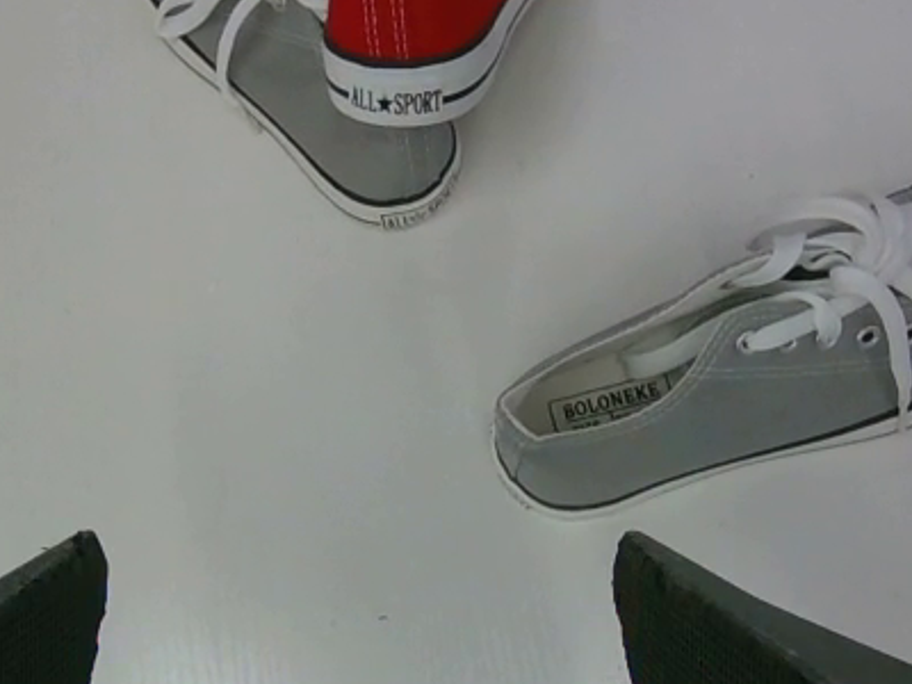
Would the fingertips end up beyond the grey sneaker @ (874, 318) if the gripper moved forward exactly 300 mm? Yes or no? yes
If the gripper wants to line up with the grey sneaker @ (874, 318), which way should it move laterally? right
